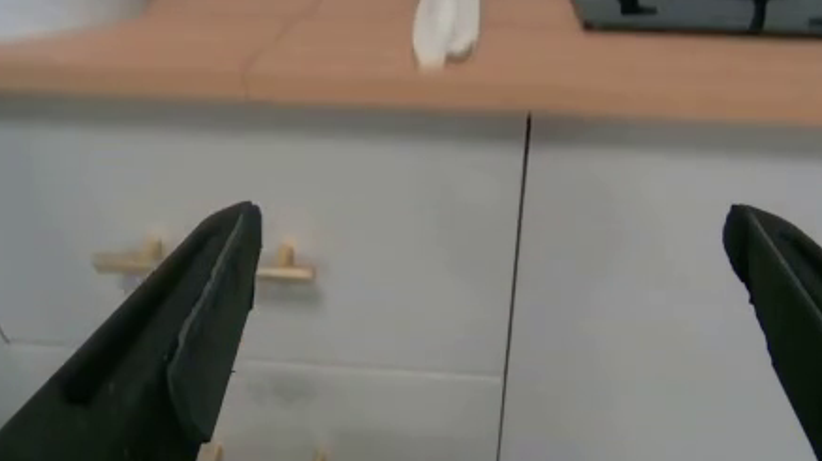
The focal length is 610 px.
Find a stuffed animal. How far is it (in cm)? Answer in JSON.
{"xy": [446, 14], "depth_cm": 36.3}
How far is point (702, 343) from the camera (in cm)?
42.6
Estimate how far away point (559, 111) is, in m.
0.311
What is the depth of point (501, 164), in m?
0.341
